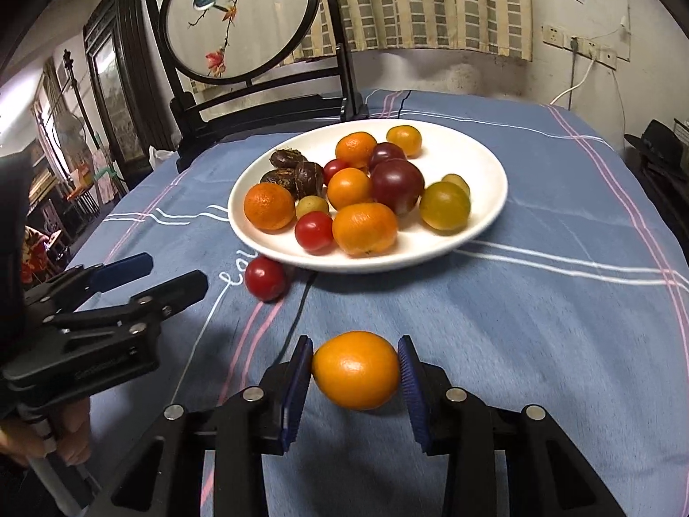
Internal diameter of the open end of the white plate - 24.7 centimetres
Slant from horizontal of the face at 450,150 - 38°
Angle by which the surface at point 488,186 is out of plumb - 42°
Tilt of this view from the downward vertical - 44°
